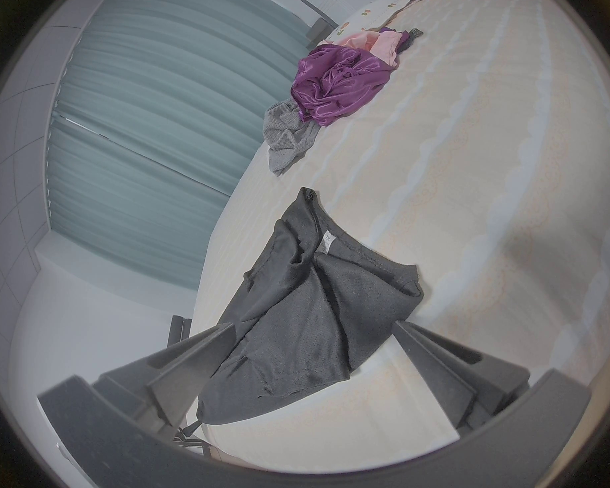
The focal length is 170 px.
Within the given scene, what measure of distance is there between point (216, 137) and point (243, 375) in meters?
1.660

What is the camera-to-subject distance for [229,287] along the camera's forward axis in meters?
0.422

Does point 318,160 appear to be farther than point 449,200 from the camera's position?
Yes

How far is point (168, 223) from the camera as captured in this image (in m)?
1.563

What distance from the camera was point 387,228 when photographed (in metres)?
0.133

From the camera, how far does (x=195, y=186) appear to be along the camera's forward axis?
144.5 centimetres

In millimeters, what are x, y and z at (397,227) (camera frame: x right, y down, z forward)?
(73, -13, 126)

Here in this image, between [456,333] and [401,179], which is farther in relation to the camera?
[401,179]

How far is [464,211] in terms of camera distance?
0.086m

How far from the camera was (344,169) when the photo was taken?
0.674 feet

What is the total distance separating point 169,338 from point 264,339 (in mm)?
2365

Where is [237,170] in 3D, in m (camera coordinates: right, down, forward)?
(-0.632, -0.686, 1.473)

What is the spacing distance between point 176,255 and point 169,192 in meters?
0.804

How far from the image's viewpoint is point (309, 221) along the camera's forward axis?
209mm

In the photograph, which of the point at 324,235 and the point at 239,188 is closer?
the point at 324,235

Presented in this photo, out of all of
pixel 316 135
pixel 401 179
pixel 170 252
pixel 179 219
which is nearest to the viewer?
pixel 401 179

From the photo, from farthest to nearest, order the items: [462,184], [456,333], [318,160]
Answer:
[318,160]
[462,184]
[456,333]

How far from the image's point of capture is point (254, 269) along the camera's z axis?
27.8 cm

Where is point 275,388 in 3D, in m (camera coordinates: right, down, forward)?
(-0.030, 0.141, 0.137)

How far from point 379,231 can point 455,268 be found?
6.8 centimetres

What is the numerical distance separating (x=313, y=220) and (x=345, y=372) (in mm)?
158

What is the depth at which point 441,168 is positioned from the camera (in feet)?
0.347

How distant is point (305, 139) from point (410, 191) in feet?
0.902
